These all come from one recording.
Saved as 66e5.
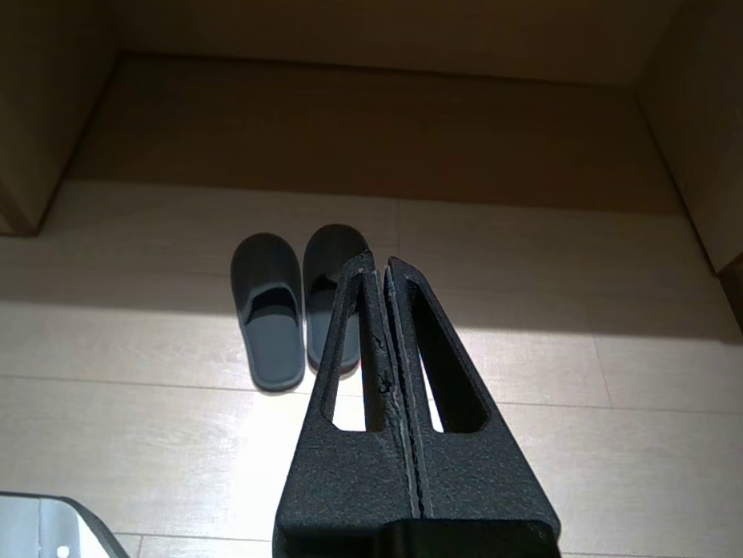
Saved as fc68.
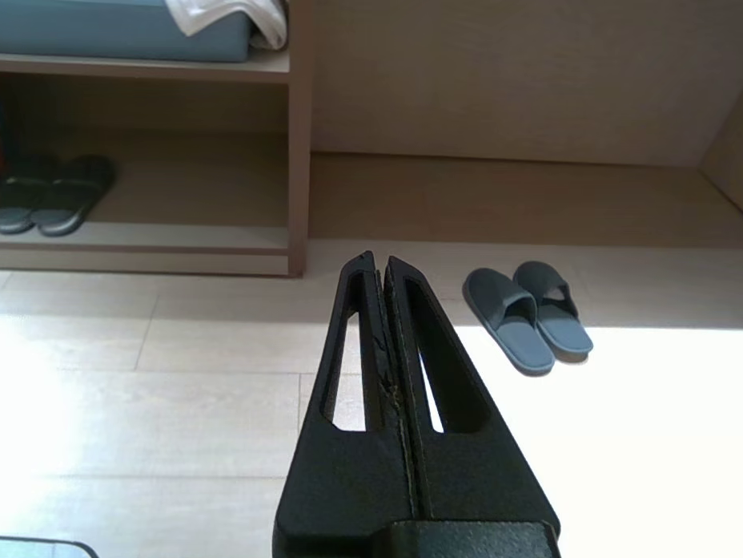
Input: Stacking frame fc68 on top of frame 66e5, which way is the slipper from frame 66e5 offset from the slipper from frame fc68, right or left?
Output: left
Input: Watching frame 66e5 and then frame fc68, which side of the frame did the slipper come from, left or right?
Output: left
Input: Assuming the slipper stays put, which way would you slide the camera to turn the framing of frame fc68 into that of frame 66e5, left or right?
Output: right
